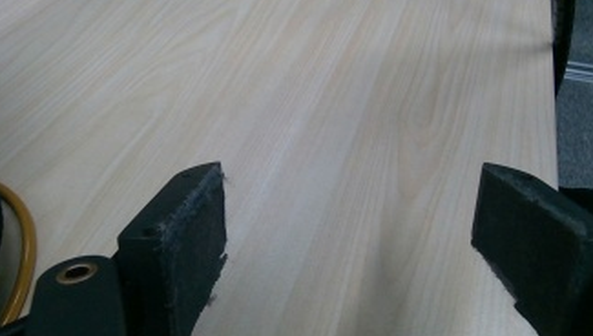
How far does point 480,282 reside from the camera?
16.4cm

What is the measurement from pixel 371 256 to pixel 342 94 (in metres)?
0.111

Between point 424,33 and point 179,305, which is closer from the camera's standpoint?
point 179,305

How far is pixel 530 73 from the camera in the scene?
24.3 centimetres

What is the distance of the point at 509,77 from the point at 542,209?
0.198m

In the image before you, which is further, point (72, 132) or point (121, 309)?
point (72, 132)

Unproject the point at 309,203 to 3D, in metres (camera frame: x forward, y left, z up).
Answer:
(0.197, -0.007, -0.018)

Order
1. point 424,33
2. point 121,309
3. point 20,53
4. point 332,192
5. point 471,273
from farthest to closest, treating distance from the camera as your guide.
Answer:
point 20,53, point 424,33, point 332,192, point 471,273, point 121,309

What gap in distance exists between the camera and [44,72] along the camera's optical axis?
11.42 inches

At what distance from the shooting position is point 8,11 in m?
0.354

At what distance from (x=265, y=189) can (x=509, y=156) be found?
0.427 ft

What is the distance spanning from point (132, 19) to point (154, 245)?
0.308m

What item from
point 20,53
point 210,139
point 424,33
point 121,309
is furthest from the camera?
point 20,53

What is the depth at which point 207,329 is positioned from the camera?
0.535 feet

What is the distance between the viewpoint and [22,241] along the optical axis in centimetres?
19.6

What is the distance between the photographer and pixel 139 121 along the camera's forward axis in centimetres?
24.7

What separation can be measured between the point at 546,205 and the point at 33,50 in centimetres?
35.6

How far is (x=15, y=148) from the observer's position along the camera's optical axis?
242mm

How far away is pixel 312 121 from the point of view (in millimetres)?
234

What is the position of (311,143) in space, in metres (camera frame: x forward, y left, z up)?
(0.223, -0.008, 0.014)

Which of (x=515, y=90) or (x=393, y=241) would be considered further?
(x=515, y=90)

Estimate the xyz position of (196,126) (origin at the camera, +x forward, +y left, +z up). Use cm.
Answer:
(24.0, 6.0, 2.5)

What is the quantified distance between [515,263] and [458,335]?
81 mm
